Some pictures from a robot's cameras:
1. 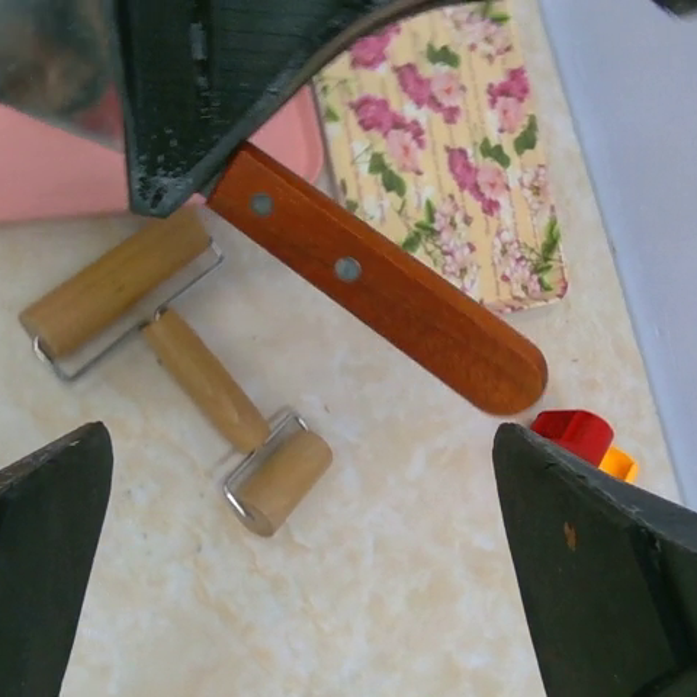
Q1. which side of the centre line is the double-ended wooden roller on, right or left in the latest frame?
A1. left

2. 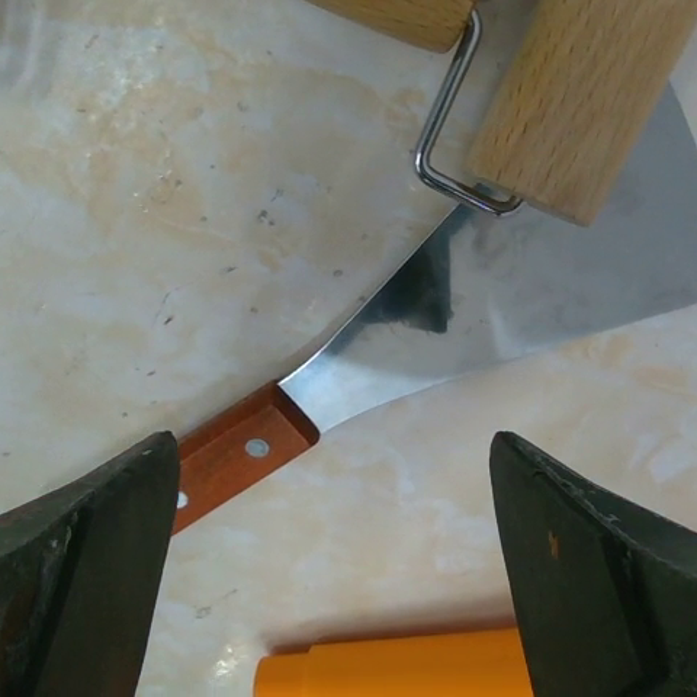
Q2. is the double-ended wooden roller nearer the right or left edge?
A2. right

